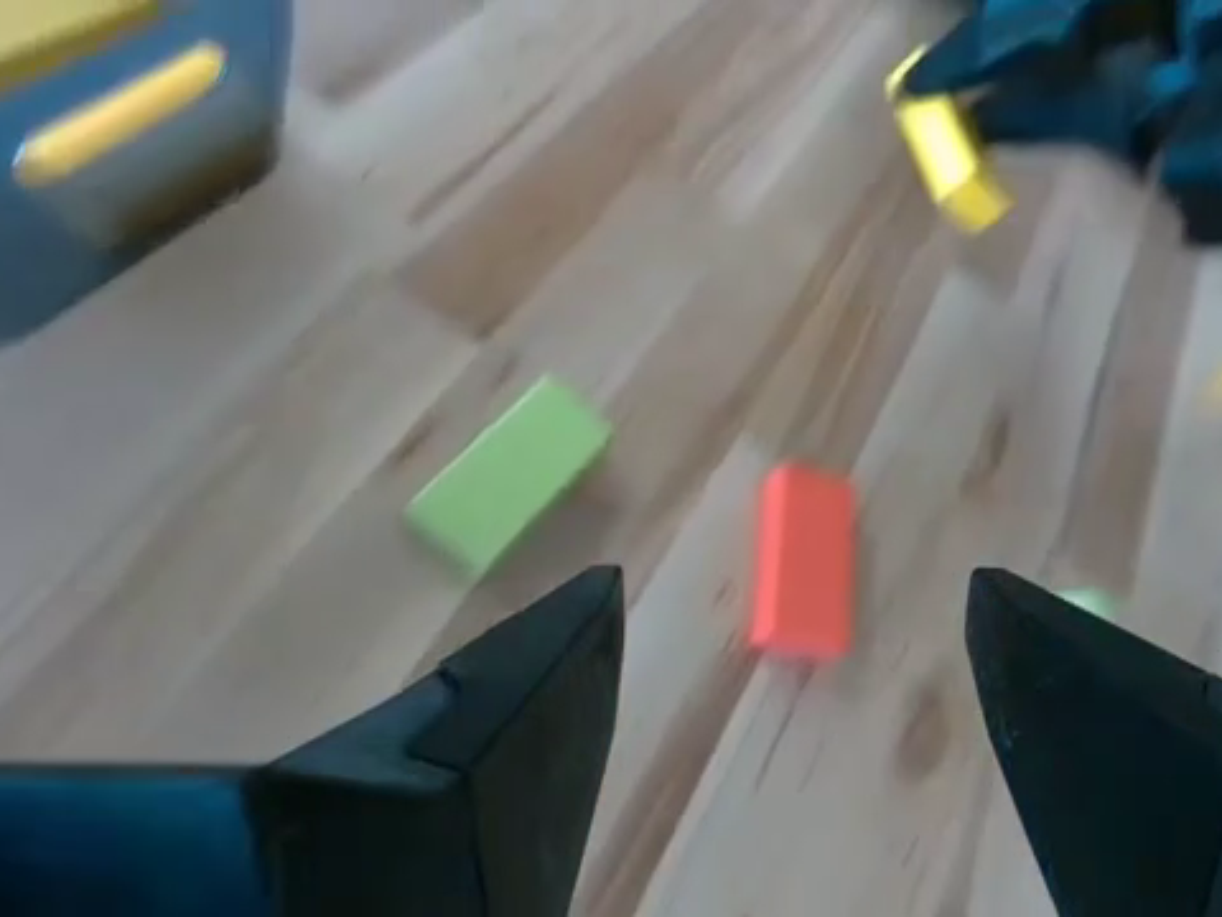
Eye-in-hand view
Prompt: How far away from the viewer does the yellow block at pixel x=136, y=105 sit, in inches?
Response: approximately 7.6 in

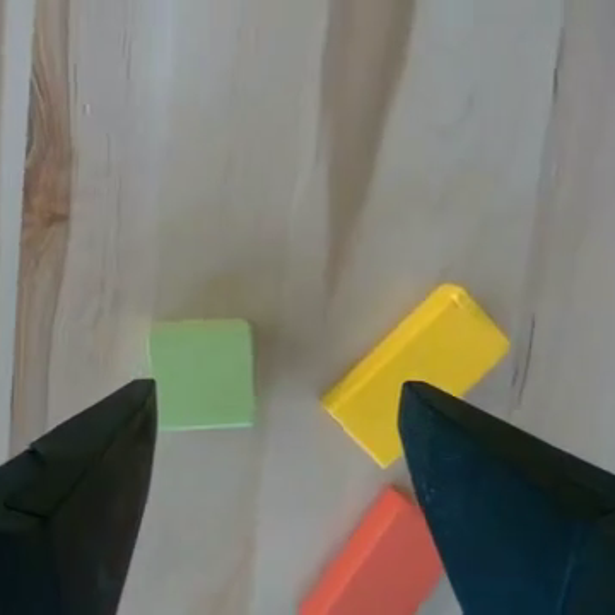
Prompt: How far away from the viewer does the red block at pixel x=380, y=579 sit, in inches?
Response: approximately 7.7 in

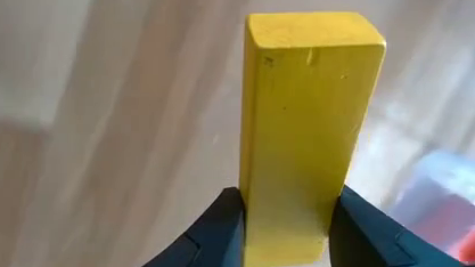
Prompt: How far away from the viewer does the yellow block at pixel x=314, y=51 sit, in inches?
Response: approximately 2.6 in

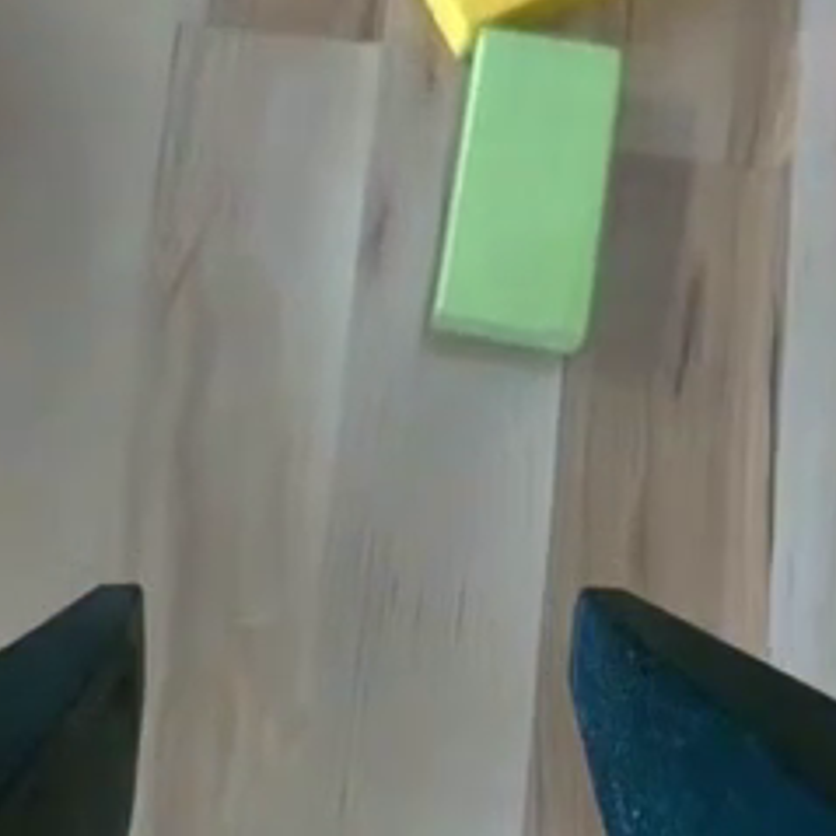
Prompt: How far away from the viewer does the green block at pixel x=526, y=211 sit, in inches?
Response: approximately 8.7 in

